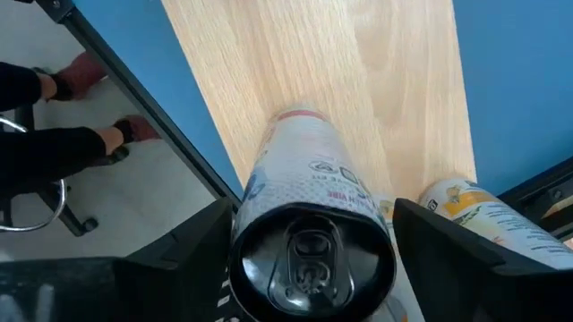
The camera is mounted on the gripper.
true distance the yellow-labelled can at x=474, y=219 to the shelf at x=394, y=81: 11.3 centimeters
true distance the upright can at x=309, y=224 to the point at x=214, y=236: 2.7 centimeters
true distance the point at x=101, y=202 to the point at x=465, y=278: 134.6 centimeters
